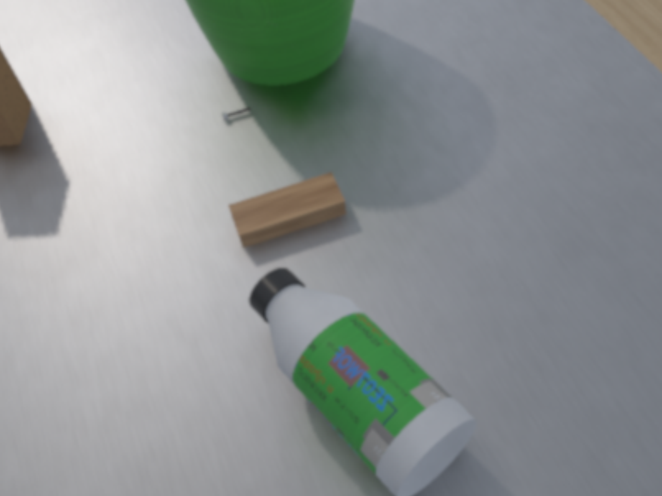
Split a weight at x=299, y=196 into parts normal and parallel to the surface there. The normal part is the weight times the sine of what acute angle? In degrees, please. 90 degrees
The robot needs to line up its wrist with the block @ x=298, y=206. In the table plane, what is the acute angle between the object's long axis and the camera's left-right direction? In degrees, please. 19 degrees
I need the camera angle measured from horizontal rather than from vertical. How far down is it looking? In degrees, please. 54 degrees
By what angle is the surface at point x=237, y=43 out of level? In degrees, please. 79 degrees
